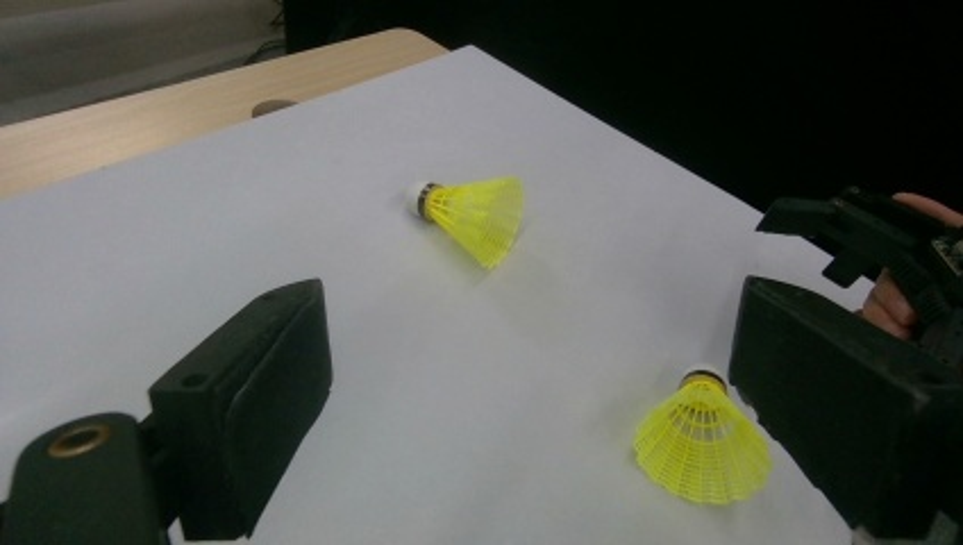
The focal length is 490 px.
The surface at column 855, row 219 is 11.2 cm above the table.
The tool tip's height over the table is 16.7 cm.
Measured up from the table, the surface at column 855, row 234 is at 10.6 cm.
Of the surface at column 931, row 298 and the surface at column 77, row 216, the surface at column 931, row 298 is higher.
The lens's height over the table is 25.3 cm.
